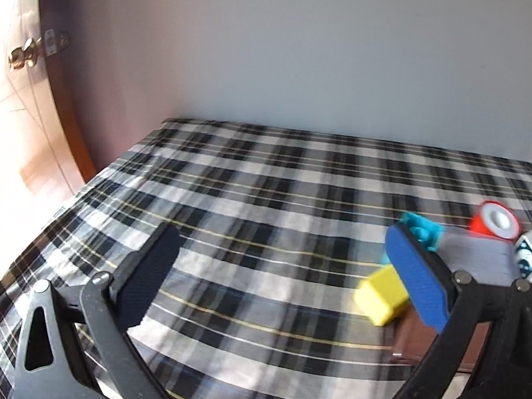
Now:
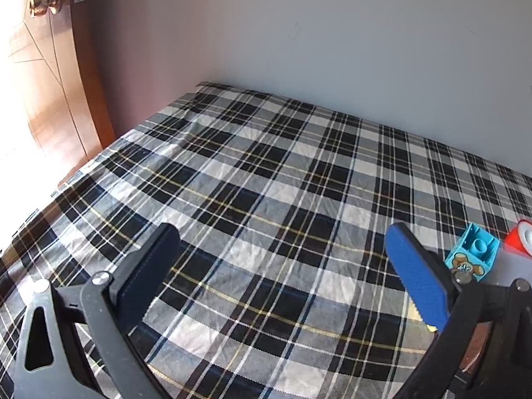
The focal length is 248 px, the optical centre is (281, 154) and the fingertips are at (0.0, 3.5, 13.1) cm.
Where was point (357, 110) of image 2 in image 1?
[311, 124]
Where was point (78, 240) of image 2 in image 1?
[62, 262]
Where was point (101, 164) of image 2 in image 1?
[80, 199]
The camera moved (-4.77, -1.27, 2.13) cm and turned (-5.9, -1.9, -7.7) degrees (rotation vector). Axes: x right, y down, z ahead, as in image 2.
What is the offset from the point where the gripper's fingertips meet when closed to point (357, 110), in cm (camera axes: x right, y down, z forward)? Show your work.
Same point in image 1: (311, 124)
Lens distortion: too large to triangulate
Estimated depth ≈ 34.5 cm
Right of the camera ≈ 11.0 cm
Down from the camera ≈ -6.4 cm
Offset = (right, down, depth) - fingertips = (11.0, -6.4, 34.5) - (0.0, 3.5, 13.1) = (11.0, -9.9, 21.4) cm
Between the fingers? no
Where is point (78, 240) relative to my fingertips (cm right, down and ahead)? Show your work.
Same point in image 1: (62, 262)
Lens distortion: too large to triangulate
Estimated depth ≈ 14.5 cm
Right of the camera ≈ -16.9 cm
Down from the camera ≈ 7.2 cm
Offset = (right, down, depth) - fingertips = (-16.9, 7.2, 14.5) - (0.0, 3.5, 13.1) = (-16.9, 3.7, 1.4) cm
Between the fingers? no
